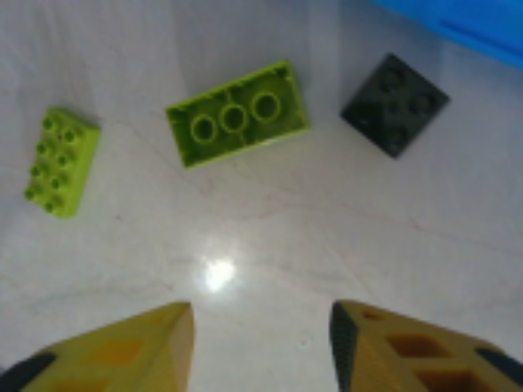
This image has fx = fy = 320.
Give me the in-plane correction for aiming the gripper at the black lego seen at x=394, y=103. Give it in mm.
Right: 55mm / up: 49mm
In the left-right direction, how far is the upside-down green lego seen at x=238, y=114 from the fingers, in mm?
Left: 11mm
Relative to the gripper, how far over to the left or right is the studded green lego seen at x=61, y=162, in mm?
Left: 120mm
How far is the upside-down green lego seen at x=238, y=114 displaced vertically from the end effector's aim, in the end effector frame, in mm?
Up: 40mm
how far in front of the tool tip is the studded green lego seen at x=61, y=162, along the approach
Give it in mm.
112mm
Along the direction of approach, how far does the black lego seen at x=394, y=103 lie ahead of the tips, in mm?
68mm
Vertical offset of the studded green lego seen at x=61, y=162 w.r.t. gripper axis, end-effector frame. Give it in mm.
Up: 7mm
